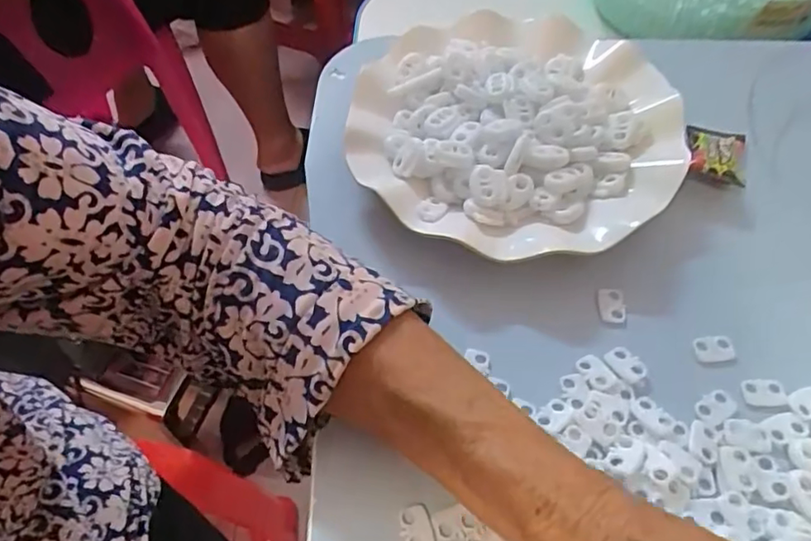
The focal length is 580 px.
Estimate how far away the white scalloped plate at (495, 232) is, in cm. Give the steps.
Edges: (345, 152), (690, 154)
Physical size ≈ 20.2 cm
Size in the image = √((690 - 345)² + (154 - 152)²) = 345 px
Distance = focal length · physical size / size in the image = 580 · 20.2 / 345 = 34.0 cm
